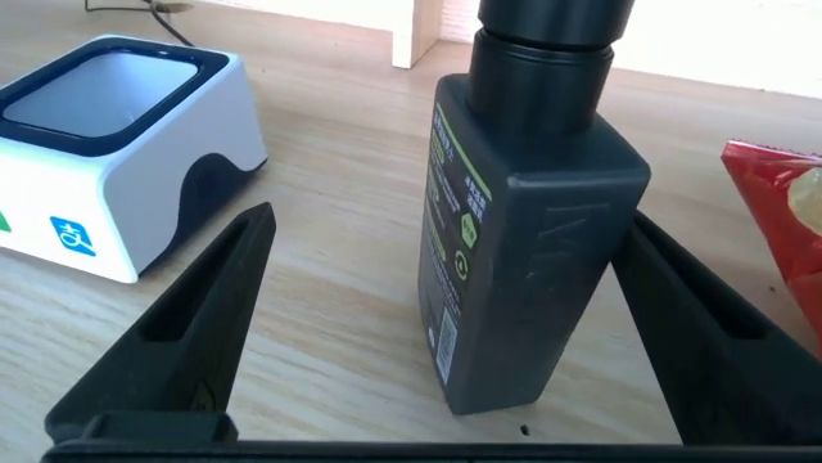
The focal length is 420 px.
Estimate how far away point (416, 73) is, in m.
0.36
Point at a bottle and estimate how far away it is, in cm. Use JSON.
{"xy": [537, 174], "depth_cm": 8.6}
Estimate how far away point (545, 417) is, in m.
0.15
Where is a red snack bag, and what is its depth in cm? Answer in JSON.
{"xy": [775, 174], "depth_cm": 17.3}
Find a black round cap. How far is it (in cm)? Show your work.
Location: (560, 25)
Opposite edges: (483, 24), (626, 24)
Size in pixels = 626 − 483 = 143 px
Physical size ≈ 2.8 cm
Depth = focal length × physical size / size in pixels = 420 × 2.8 / 143 = 8.2 cm
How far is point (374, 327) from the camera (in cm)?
17.8
